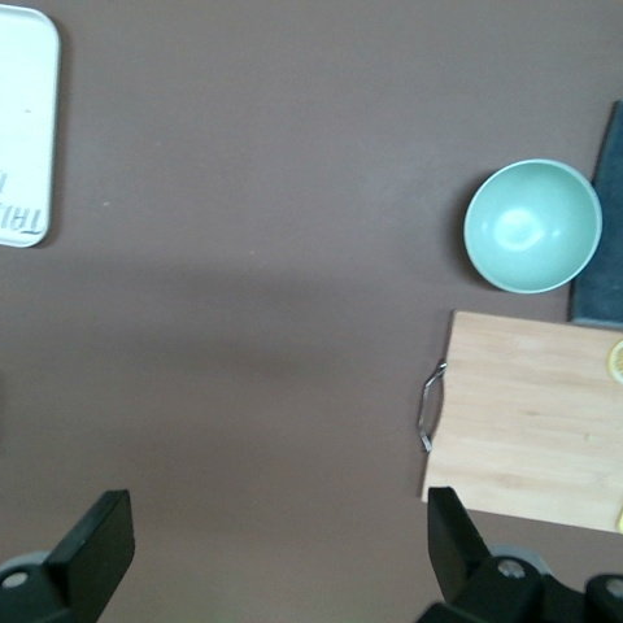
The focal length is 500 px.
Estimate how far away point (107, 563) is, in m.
0.13
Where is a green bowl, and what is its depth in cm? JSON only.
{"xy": [535, 217], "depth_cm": 54.3}
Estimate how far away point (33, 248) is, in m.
0.61
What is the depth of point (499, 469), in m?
0.59
